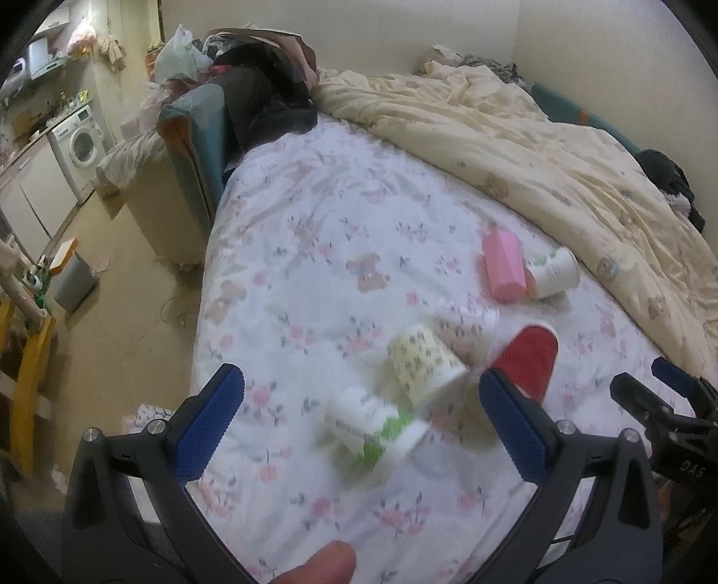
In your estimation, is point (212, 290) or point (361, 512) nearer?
point (361, 512)

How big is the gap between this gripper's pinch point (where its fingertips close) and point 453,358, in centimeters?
15.8

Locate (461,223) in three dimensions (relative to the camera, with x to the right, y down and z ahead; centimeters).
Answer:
(18.6, -11.9, 47.5)

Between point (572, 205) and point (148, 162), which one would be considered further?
point (148, 162)

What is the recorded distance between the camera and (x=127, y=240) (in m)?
1.08

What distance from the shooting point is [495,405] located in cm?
9.1

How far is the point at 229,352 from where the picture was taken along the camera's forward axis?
0.28 meters

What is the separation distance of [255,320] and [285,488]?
193 mm

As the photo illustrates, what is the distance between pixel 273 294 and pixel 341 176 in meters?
0.30

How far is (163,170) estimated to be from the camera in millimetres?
534

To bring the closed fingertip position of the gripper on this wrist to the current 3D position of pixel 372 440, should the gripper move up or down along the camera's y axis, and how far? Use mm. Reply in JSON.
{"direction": "down", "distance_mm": 89}

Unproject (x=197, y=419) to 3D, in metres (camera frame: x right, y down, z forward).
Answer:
(-0.052, 0.042, 0.070)

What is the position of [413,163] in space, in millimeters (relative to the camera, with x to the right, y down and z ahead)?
(121, -289, 586)

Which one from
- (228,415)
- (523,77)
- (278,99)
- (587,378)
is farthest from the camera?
(523,77)

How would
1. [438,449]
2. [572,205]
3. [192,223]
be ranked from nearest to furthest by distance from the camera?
[438,449]
[572,205]
[192,223]

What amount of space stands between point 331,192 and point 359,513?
0.49 metres

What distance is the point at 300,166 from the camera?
52.9 centimetres

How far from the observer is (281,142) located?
589mm

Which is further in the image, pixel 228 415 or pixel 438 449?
pixel 438 449

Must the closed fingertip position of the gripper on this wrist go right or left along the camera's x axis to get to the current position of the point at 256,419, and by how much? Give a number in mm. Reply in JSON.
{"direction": "left", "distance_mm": 107}

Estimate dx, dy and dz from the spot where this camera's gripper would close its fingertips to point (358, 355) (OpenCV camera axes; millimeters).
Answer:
(-2, 43, 182)

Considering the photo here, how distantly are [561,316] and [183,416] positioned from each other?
47.2cm

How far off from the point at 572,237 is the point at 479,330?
0.34m

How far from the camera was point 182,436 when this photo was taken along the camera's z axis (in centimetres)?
6.0

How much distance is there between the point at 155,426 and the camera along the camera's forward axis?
0.06m

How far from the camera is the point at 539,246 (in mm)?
434

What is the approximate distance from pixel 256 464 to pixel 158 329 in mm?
873
